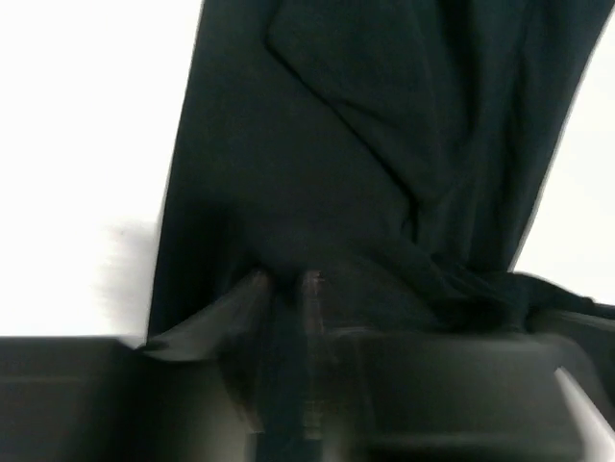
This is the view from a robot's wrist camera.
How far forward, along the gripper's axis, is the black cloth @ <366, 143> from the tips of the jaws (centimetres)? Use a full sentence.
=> Measured along the approach axis, the fingertips are short of the black cloth @ <366, 143> by 9 cm.
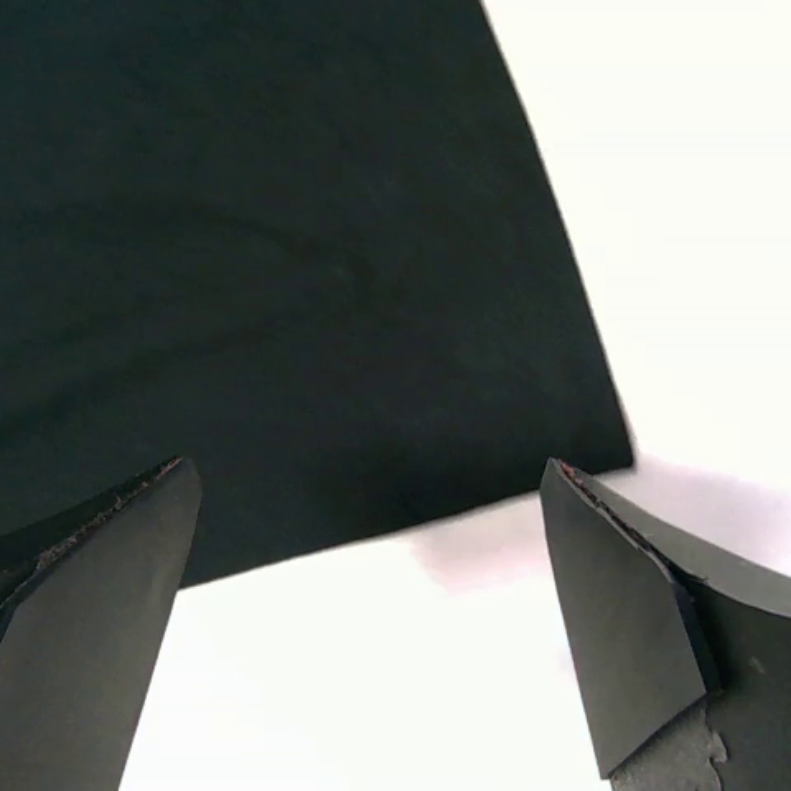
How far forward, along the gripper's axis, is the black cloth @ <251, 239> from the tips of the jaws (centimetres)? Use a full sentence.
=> Measured along the approach axis, the fingertips are short of the black cloth @ <251, 239> by 9 cm.
